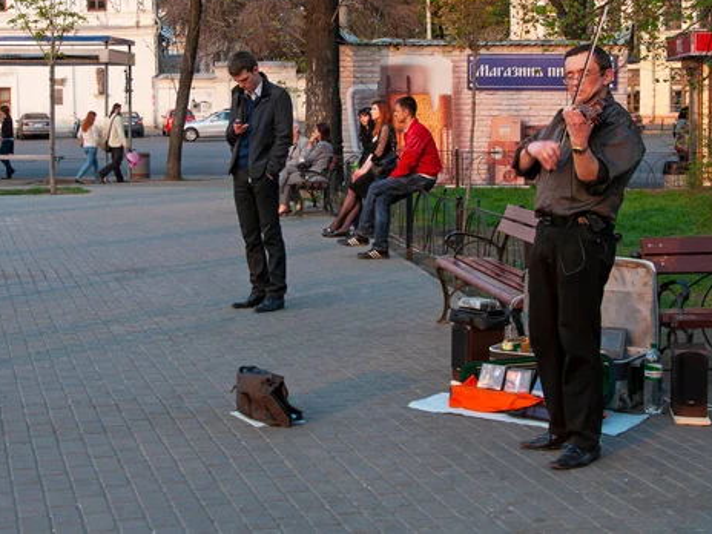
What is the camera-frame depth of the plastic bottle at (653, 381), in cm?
666.8
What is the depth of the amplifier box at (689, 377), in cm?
643.4
